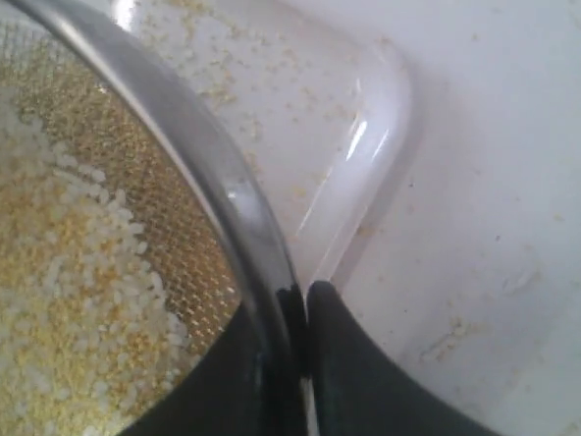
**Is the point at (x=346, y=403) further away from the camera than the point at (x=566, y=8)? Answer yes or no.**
no

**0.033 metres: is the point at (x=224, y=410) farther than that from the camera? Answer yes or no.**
yes

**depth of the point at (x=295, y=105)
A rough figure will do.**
I'd estimate 0.17 metres.

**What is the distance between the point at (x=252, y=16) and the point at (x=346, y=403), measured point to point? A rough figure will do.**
They're about 0.14 metres apart.

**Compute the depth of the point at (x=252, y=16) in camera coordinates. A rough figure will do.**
Close to 0.16 metres.

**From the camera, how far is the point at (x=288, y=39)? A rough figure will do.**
That's 0.16 metres.

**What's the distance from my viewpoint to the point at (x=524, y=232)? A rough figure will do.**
The point at (x=524, y=232) sits about 0.17 metres away.

